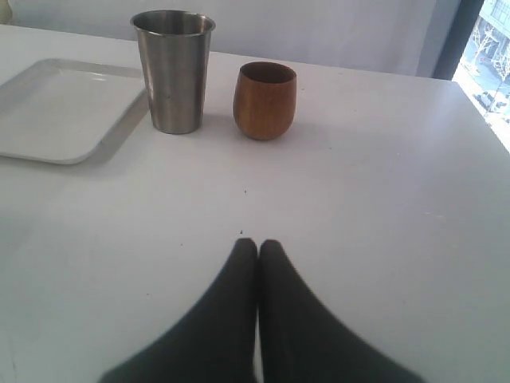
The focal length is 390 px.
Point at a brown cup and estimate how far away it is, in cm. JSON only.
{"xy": [264, 99], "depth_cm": 44.6}
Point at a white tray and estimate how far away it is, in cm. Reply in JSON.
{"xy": [60, 105], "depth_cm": 52.4}
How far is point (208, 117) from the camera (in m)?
0.534
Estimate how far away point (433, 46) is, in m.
1.053
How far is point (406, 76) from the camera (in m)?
0.723
